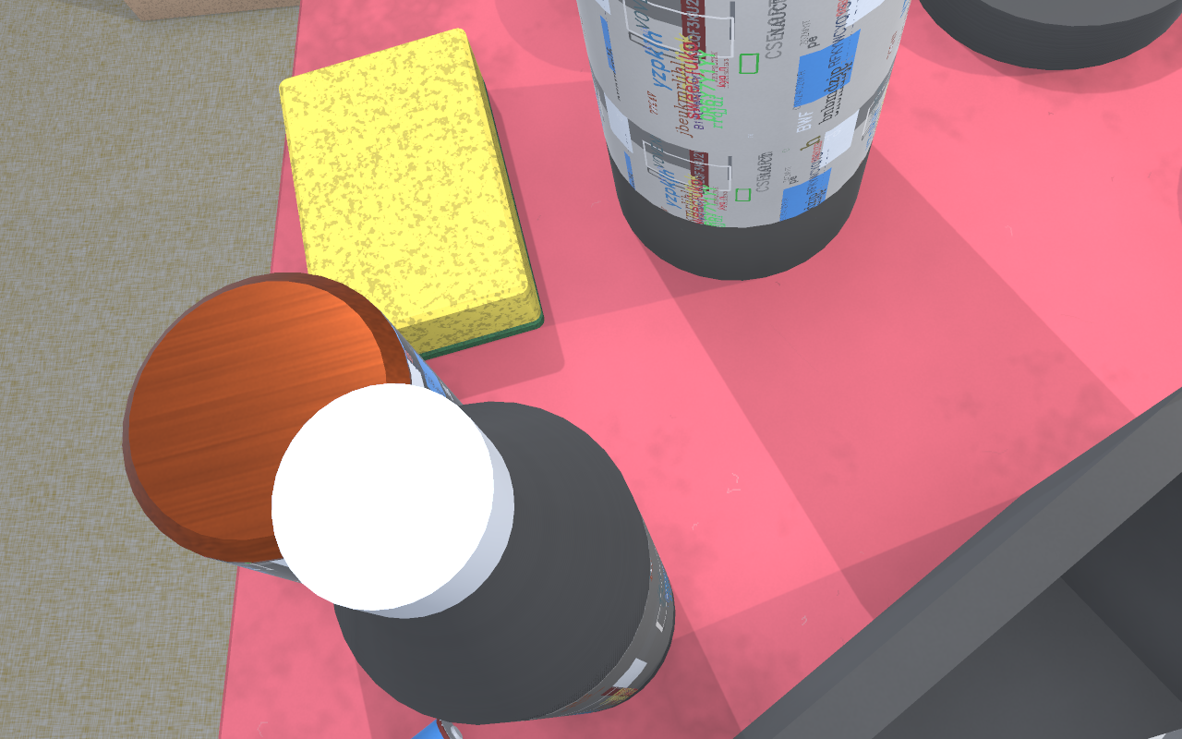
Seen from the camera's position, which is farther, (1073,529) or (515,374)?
(515,374)

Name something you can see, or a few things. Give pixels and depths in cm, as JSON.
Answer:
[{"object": "bottle", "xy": [440, 526], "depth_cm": 12.2}]

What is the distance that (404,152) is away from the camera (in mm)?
326

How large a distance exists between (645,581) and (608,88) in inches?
5.54

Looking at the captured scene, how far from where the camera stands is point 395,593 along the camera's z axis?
0.393 ft

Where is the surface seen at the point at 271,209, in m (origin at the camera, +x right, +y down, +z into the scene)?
(-0.452, -0.226, 1.345)

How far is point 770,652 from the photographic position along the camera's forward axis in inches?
11.42

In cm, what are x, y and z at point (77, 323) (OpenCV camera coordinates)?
(-71.5, -6.4, 132.5)

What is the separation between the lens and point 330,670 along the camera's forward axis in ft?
1.002

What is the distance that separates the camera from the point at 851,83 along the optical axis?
0.781ft

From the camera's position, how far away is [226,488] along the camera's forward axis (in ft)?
0.653

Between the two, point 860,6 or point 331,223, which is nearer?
point 860,6

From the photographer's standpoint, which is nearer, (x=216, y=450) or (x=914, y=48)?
(x=216, y=450)

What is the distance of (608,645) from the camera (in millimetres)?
168

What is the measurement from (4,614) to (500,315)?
3.871ft

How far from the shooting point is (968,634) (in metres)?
0.173

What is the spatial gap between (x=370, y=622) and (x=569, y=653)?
0.034m

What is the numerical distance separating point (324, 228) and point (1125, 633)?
0.275 m
